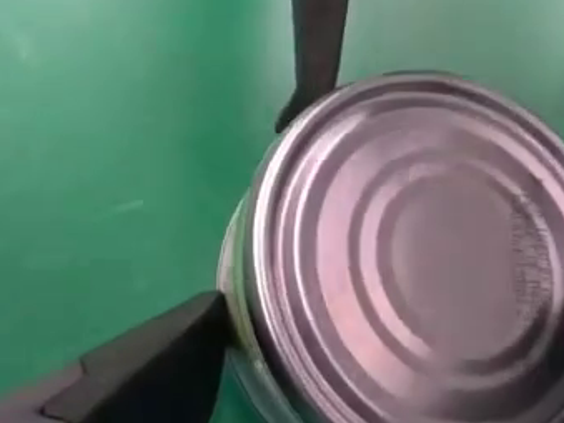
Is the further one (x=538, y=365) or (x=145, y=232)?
(x=145, y=232)

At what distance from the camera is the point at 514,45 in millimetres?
198

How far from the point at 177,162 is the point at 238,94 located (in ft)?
0.105

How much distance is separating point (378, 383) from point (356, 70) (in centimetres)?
12.1

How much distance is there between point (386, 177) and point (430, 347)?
0.032 metres

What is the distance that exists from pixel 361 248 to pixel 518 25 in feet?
0.526

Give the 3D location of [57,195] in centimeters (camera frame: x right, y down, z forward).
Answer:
(-5.5, -0.4, 14.2)

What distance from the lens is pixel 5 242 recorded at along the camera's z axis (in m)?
0.133

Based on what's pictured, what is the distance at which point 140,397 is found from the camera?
75 millimetres

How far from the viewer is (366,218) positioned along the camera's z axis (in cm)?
9.7

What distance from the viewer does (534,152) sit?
4.22 inches

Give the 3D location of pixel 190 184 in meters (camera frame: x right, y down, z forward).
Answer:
(-0.023, -0.007, 0.147)

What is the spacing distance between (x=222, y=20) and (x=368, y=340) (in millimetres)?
137

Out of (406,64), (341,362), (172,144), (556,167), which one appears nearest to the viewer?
(341,362)

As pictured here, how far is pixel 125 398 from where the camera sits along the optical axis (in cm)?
7.1

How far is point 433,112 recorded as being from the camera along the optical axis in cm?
10.7

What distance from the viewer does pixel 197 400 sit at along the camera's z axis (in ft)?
0.304

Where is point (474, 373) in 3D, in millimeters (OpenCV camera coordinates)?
(33, 28, 88)

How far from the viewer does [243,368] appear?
0.344 feet

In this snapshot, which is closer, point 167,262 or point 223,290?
point 223,290

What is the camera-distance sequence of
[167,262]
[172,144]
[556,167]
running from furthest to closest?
[172,144], [167,262], [556,167]
